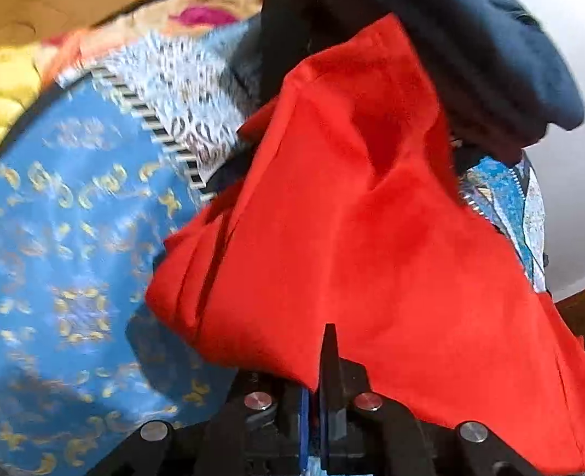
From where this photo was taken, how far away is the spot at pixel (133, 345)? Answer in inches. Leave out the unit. 5.9
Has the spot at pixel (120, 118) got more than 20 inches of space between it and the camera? nope
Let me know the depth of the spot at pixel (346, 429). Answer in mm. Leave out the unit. 70
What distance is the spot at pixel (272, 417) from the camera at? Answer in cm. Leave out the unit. 7.5
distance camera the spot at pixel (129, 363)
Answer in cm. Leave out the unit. 14.7
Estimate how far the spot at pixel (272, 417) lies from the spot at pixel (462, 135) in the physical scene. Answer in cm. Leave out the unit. 27.0
